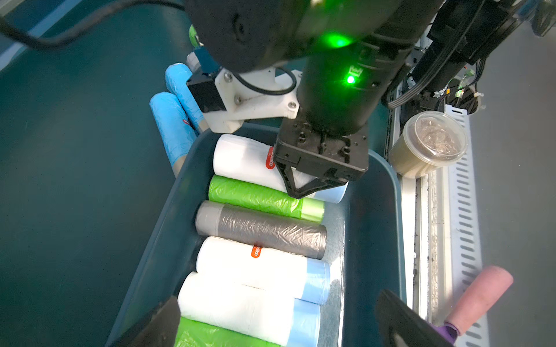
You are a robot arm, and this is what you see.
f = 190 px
the depth at pixel [67, 197]?
(A) 0.174 m
(B) 0.274 m
(B)

Say which is nearer to the lens: pixel [107, 110] or pixel [94, 237].
(A) pixel [94, 237]
(B) pixel [107, 110]
(A)

Which is the more distant of pixel [57, 148] and pixel [349, 131]?
(A) pixel [57, 148]
(B) pixel [349, 131]
(A)

How far away from the viewer does pixel [193, 123] sit?
(A) 0.100 m
(B) 0.305 m
(C) 0.175 m
(D) 0.531 m
(B)

Estimate the distance from the camera to pixel [440, 313].
(A) 0.239 m
(B) 0.111 m
(C) 0.051 m
(D) 0.517 m
(A)

